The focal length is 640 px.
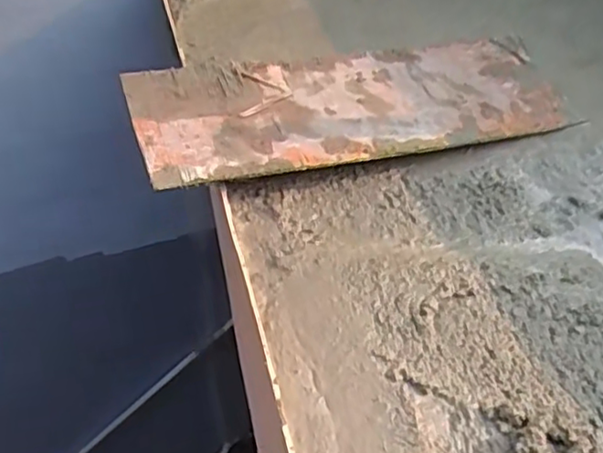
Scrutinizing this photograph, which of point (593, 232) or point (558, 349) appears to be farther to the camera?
point (593, 232)

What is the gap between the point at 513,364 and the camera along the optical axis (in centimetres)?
82.3

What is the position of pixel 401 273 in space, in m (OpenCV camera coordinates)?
(0.144, 0.068, 0.927)

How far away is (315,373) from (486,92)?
2.383ft

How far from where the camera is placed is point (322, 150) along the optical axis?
105.3 cm

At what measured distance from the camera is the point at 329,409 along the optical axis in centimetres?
76.4

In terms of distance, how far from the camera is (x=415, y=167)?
3.619ft

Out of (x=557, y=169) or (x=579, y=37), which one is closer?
(x=557, y=169)

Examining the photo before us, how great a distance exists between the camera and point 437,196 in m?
1.07

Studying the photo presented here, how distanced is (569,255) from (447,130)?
0.941 ft

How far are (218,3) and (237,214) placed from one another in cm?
80.3

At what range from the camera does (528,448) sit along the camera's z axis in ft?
2.36

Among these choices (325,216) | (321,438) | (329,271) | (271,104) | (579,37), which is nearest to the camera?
(321,438)

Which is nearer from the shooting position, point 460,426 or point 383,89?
point 460,426

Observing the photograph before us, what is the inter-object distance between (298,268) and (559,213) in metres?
0.46

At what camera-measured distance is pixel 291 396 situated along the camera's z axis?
30.50 inches

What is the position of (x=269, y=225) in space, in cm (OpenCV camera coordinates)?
(-5.1, -0.2, 100.9)

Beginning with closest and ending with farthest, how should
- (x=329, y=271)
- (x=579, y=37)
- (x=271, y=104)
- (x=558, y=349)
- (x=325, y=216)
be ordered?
1. (x=558, y=349)
2. (x=329, y=271)
3. (x=325, y=216)
4. (x=271, y=104)
5. (x=579, y=37)

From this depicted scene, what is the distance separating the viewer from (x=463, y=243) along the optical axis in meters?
0.99

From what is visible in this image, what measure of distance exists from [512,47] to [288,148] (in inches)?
25.62

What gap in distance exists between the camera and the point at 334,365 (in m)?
0.81

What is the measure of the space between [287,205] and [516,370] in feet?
1.40

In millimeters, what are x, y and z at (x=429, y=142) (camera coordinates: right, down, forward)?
(218, -144, 1093)
